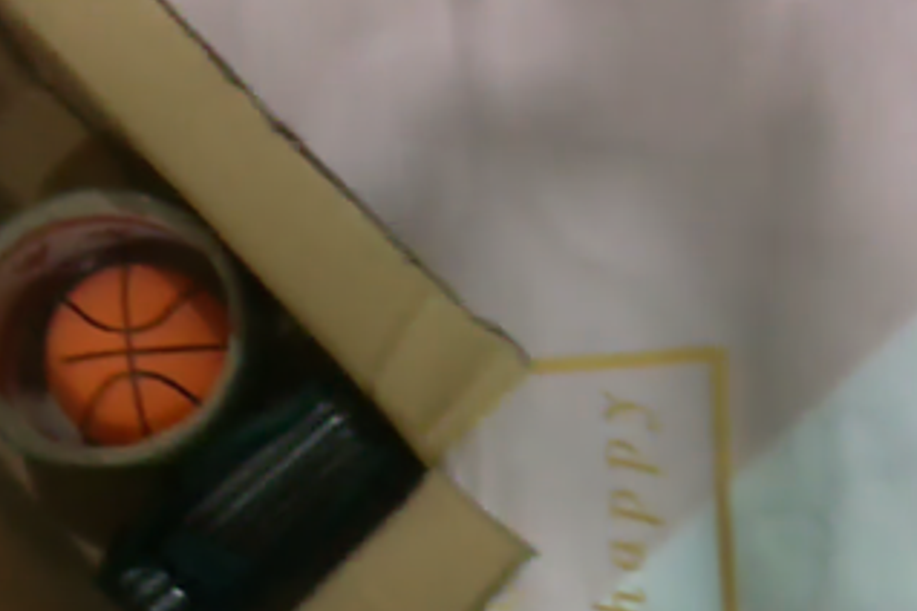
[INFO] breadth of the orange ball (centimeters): 5
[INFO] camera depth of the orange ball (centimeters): 39
